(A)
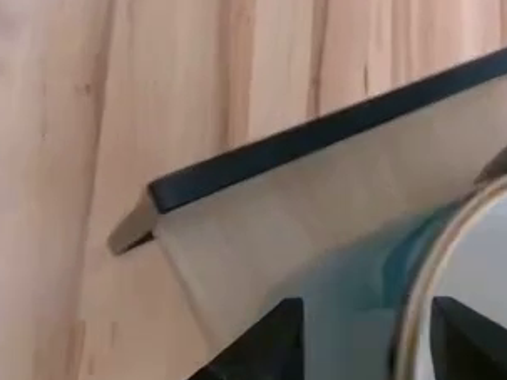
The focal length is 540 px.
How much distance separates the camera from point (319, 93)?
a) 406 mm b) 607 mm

a)

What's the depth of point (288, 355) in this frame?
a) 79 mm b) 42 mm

a)

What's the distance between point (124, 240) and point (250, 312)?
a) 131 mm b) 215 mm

a)

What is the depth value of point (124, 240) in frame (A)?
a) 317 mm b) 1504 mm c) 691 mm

a)

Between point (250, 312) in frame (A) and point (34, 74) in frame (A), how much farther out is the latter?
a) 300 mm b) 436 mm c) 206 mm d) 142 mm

d)

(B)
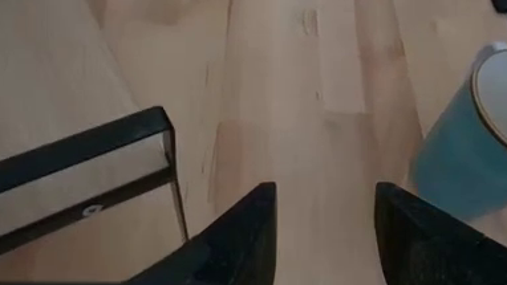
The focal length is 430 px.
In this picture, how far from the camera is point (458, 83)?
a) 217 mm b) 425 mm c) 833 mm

b)

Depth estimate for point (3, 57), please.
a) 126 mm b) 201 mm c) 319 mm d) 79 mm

b)

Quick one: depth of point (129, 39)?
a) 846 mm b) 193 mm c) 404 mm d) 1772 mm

c)

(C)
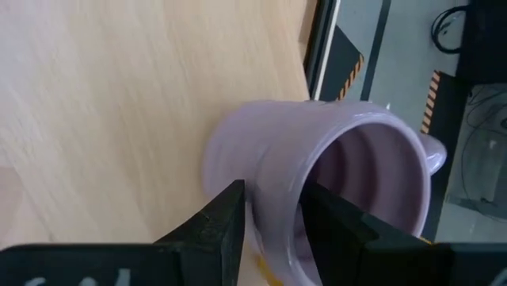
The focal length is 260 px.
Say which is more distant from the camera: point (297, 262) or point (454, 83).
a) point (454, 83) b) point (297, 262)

a)

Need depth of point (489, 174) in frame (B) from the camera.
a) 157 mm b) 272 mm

b)

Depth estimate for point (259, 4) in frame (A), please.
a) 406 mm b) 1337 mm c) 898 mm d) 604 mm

a)

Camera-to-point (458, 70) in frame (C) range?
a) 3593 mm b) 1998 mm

b)

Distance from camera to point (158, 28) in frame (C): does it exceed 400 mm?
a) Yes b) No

b)

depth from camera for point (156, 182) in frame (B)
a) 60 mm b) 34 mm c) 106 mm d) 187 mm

d)

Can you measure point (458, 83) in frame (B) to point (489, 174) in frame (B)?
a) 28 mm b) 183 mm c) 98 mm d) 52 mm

b)

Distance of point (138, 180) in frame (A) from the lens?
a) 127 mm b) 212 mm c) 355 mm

c)

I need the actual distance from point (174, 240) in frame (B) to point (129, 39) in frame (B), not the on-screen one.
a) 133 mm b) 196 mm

b)

